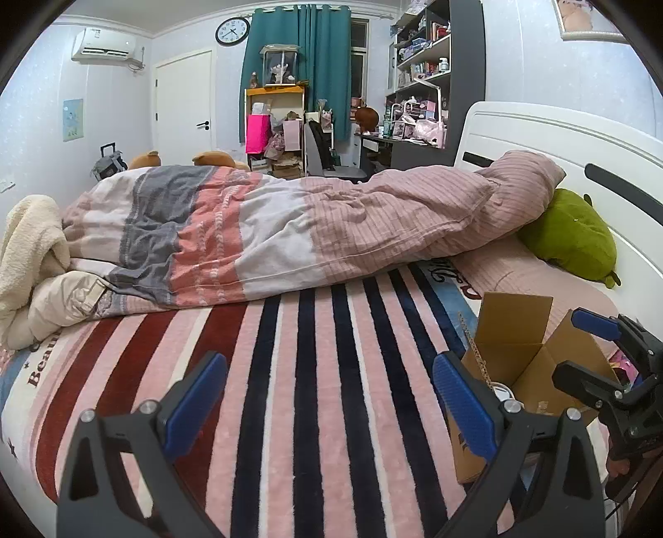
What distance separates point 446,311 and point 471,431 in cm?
46.5

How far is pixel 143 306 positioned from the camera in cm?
42.9

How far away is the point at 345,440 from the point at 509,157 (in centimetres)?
71.0

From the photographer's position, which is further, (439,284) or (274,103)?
(274,103)

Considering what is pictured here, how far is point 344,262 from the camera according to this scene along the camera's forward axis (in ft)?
1.682

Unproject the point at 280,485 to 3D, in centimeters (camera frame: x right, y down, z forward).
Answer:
(-5.7, 23.7, 21.8)

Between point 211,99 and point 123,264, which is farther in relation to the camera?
point 211,99

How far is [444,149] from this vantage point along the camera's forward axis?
4.036ft

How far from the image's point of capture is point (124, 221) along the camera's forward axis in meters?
0.459

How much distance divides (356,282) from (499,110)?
1145mm

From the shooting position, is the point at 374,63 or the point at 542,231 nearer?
the point at 542,231

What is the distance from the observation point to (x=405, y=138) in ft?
4.578

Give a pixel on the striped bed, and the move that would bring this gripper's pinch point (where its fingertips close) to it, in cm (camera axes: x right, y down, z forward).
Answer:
[332, 393], offset (0.3, 12.7, 20.6)

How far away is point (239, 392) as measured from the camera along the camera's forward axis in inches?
12.76

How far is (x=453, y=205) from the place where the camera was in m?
0.470

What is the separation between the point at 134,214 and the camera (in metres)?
0.482

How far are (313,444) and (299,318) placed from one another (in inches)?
9.49

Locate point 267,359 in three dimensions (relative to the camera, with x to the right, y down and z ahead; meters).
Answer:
(-0.101, 0.126, 0.383)
